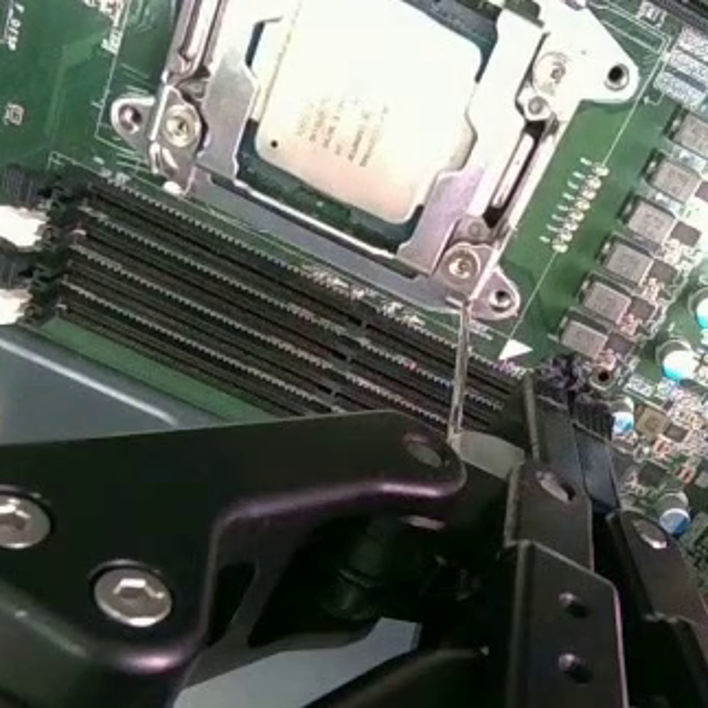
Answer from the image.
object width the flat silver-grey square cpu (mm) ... 42
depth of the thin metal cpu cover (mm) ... 194
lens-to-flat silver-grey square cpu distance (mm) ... 184
